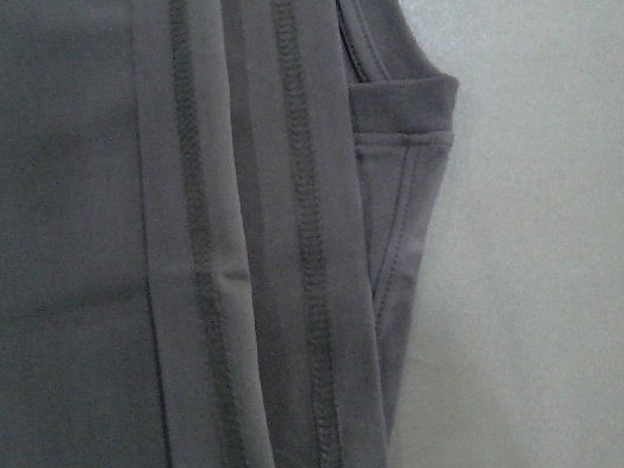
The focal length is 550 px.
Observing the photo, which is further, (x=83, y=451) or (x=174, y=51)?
(x=174, y=51)

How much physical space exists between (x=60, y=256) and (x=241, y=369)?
0.226ft

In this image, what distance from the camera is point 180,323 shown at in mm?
172

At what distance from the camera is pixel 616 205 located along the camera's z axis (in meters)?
0.190

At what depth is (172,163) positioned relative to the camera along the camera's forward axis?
18.1 centimetres

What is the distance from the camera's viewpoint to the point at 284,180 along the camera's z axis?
183mm

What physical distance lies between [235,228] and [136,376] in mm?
56

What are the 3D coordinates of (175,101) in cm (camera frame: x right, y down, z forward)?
(-4.6, -4.5, 18.6)

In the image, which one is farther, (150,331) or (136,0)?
(136,0)

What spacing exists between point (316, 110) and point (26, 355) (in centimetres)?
12.2

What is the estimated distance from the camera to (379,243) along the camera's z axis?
0.597 ft

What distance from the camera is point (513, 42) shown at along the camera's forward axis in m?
0.199

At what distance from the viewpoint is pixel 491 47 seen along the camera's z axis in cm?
19.9

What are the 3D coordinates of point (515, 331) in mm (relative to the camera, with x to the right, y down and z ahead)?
(66, 32, 180)

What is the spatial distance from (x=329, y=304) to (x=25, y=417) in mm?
100

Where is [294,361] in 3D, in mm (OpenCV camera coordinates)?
(-5, 40, 171)

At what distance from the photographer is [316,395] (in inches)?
6.68

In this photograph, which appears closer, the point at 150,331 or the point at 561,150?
the point at 150,331

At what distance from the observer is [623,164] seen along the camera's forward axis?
0.193m

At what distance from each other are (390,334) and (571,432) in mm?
65

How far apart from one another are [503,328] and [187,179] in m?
0.114
